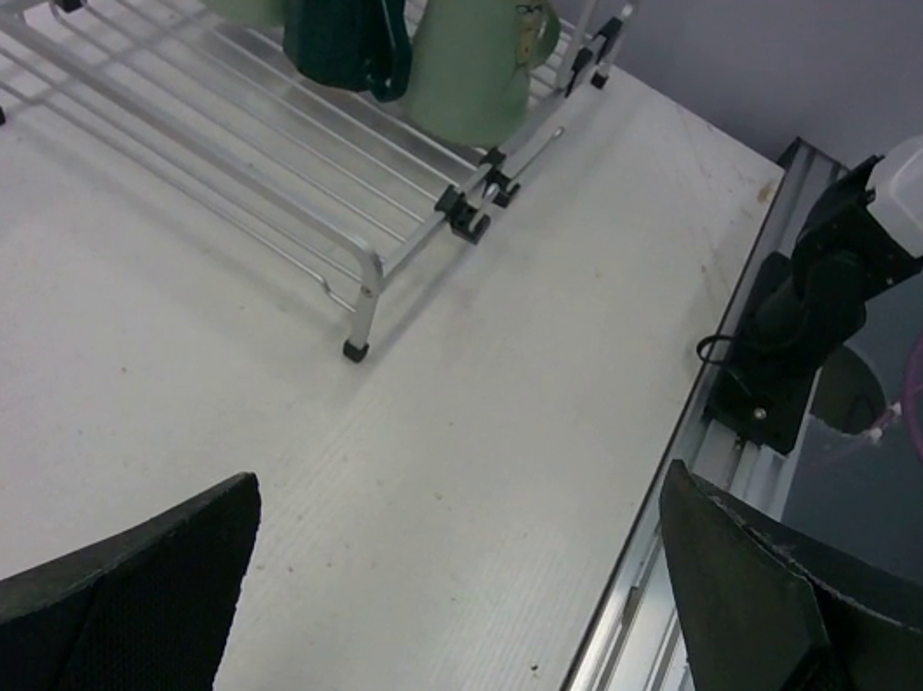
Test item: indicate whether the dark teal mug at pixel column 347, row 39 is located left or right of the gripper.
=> left
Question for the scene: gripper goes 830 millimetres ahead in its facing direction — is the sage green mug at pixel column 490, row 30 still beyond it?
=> no
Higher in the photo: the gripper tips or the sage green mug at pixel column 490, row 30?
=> the sage green mug at pixel column 490, row 30
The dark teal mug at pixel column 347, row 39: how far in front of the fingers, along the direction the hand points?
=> ~41 centimetres
